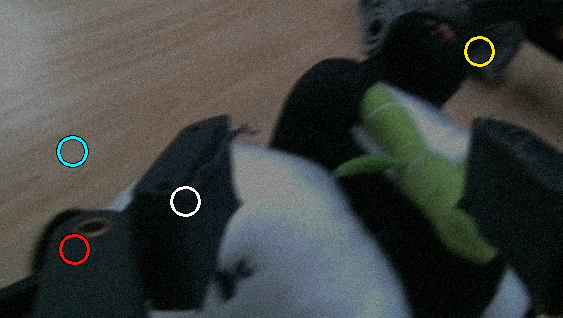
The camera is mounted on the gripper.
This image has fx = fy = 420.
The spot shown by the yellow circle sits 39 cm from the camera.
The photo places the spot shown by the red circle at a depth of 7 cm.
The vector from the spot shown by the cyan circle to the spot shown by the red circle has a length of 21 cm.
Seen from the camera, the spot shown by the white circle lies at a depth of 7 cm.
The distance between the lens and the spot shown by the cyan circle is 26 cm.
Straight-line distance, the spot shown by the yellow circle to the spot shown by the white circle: 40 cm.
